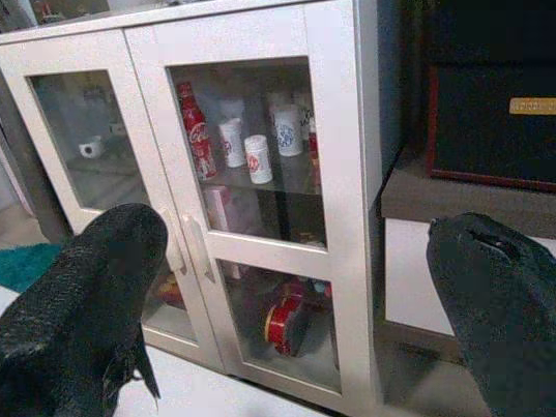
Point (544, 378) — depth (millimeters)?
Maybe 67 millimeters.
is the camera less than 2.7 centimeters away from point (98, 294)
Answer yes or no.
No.
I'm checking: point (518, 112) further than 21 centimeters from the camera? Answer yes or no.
Yes.
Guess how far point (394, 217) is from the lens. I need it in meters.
Close to 0.586 meters.
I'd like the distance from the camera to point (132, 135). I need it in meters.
It's 0.726 meters away.
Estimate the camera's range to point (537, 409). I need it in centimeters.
About 6.9 centimeters.
